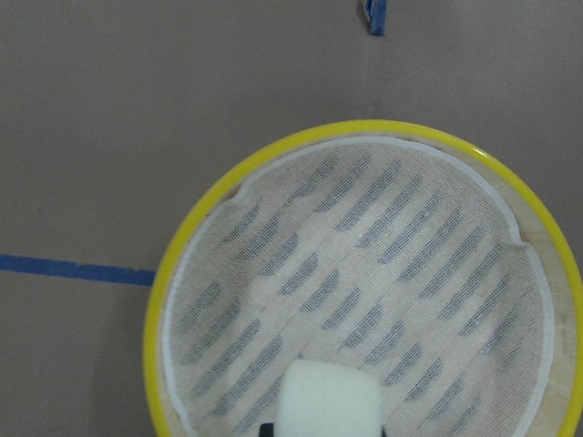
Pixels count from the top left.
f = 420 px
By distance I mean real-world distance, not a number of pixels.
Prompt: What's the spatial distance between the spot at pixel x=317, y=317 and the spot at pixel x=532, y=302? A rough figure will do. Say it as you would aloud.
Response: twelve centimetres

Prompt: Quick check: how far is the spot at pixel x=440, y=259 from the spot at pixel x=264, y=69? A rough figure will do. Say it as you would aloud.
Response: sixteen centimetres

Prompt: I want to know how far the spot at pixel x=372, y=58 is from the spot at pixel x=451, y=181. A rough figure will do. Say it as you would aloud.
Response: ten centimetres

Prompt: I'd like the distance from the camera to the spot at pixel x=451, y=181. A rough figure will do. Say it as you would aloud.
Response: twenty-four centimetres

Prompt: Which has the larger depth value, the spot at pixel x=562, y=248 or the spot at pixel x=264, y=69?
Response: the spot at pixel x=264, y=69

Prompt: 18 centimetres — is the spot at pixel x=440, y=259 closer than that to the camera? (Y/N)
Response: N

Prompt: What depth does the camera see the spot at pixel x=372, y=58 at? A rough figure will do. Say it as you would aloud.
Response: twenty-seven centimetres

